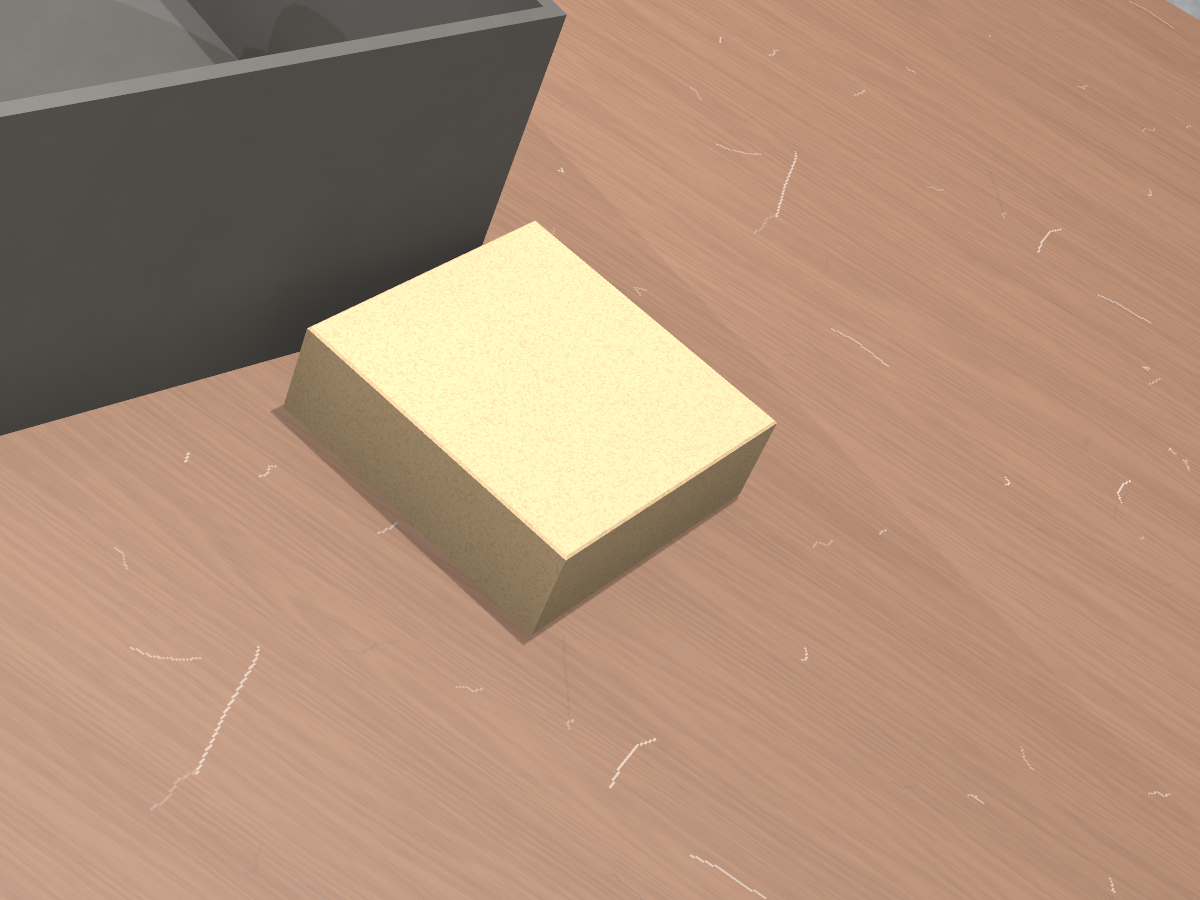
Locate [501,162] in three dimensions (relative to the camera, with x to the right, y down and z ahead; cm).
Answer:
(-3.1, -9.1, 67.8)

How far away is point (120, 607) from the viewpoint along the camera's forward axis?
1.932 ft

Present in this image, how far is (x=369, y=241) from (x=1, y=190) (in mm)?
142

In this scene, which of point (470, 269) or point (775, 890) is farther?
point (470, 269)

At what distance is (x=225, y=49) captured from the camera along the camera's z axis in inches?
30.59

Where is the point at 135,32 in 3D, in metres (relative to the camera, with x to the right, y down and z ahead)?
(-0.166, -0.149, 0.767)

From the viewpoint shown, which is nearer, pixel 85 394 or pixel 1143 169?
pixel 85 394

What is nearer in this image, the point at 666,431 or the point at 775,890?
the point at 775,890

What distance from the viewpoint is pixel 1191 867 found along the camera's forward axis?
649 mm

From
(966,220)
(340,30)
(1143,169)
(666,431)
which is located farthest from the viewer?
(1143,169)

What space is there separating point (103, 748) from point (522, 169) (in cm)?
31.1

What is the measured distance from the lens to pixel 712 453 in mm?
657

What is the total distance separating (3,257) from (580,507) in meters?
0.175

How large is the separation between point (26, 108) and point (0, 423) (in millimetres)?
115

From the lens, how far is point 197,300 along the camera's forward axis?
0.631 m

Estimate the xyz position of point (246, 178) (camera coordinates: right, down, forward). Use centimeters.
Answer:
(-9.9, -7.6, 60.5)

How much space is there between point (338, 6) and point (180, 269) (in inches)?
5.77

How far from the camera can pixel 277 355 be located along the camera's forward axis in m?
0.676

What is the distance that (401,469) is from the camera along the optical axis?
0.637m

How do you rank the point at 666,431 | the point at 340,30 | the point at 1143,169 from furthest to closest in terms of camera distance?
the point at 1143,169, the point at 340,30, the point at 666,431

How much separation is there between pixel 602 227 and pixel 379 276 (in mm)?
124

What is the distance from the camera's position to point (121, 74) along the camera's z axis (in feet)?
2.453

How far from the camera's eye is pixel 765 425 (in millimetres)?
674
